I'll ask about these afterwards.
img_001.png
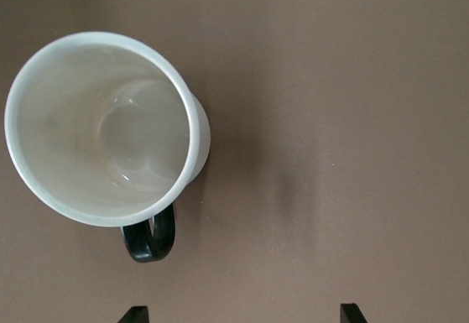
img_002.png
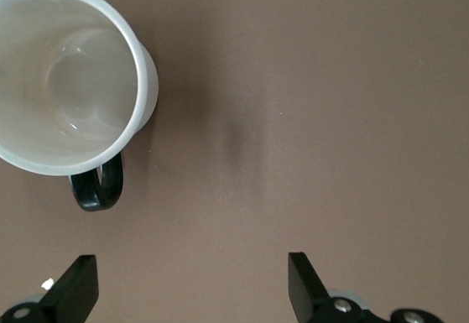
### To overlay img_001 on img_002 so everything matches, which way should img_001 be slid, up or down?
up

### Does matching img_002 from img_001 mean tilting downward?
yes

